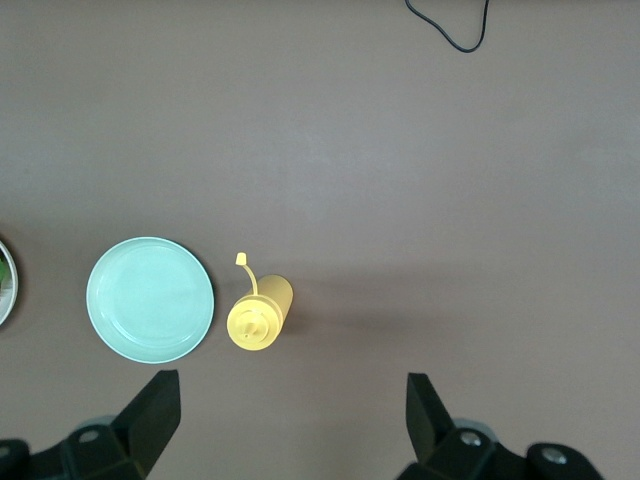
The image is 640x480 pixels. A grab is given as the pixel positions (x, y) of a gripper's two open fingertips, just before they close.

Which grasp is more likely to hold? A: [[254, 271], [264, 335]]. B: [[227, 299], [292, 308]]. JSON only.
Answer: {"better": "B", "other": "too_narrow"}

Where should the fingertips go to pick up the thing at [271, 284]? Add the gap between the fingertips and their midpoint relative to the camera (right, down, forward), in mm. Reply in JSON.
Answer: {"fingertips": [[224, 303], [290, 332]], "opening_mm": 87, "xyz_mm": [-78, 92, 466]}

